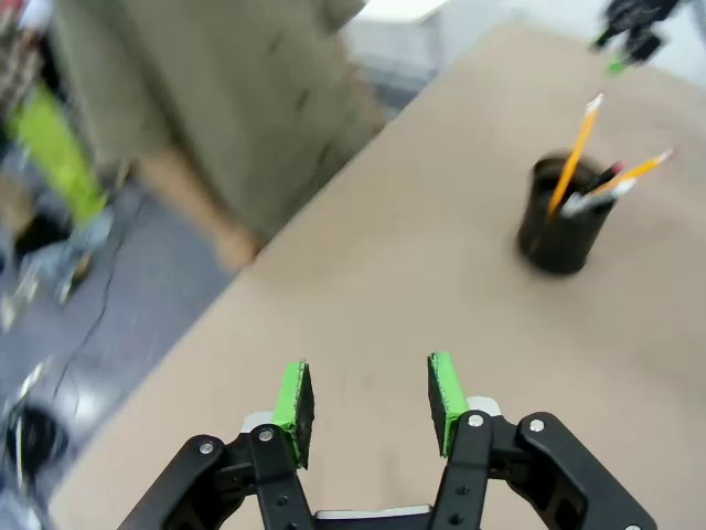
Where along the depth axis is the spot at pixel (241,175), counting from the camera? Measure in cm. 57.0
Estimate how far from the lens the holder located at (565,215) is. Measure in cm. 29.8
Work out how far the spot at pixel (548,296) is from the camera's viewpoint. Measure in cm. 35.5
Along the viewing direction, how far away is the spot at pixel (333,489)? Measure in cm. 29.7
With the spot at pixel (61,340) as zero, what's the depth of the spot at pixel (157,215)? Measure in cm. 29.7
Estimate the camera's range to the spot at pixel (455,292). Measure in cm. 37.6
What distance separates the spot at pixel (127,232) from the camera? Measure in cm. 177.9
